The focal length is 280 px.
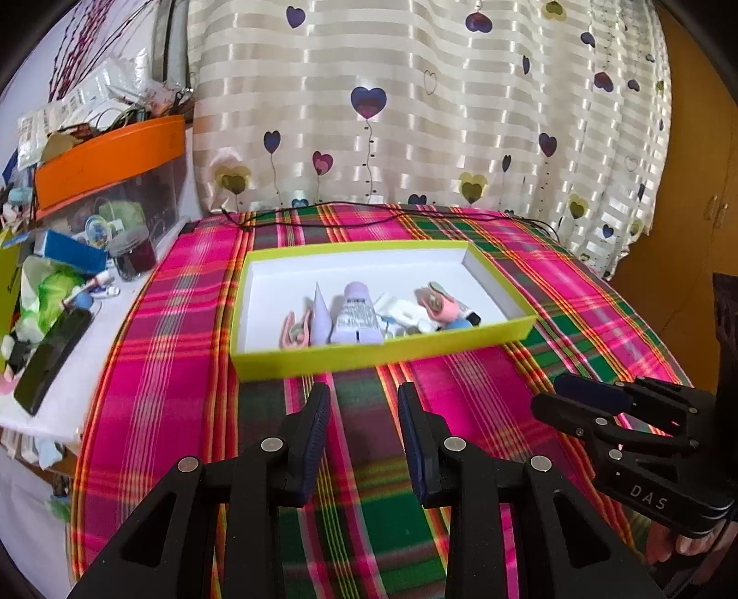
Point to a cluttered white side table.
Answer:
[87, 369]

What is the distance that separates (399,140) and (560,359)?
1.528ft

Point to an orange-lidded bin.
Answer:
(111,157)

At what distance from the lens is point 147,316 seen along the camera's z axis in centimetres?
25.1

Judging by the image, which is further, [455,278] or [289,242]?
[289,242]

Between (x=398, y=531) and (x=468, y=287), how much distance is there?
10.96 inches

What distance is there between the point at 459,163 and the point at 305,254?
1.449 feet

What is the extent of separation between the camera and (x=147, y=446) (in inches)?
5.71

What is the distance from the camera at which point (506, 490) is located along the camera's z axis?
2.37 inches

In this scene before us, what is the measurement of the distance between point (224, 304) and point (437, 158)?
0.50m

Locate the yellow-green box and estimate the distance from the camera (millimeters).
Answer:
[383,357], 226 millimeters

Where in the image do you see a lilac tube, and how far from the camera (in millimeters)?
[356,318], 219 millimeters

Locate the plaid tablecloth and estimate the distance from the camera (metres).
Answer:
(184,323), 0.251 metres

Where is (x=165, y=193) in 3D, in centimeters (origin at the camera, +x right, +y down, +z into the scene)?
(-37.2, -20.1, 40.1)

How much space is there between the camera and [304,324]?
0.769 ft

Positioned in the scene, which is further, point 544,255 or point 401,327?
point 544,255

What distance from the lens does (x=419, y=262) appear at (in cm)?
36.0

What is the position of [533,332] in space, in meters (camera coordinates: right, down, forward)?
(0.185, 0.035, 0.282)

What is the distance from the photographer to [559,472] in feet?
0.18

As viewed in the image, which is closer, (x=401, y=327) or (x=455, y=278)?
(x=401, y=327)

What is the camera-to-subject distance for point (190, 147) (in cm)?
42.1

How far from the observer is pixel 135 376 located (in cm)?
19.1
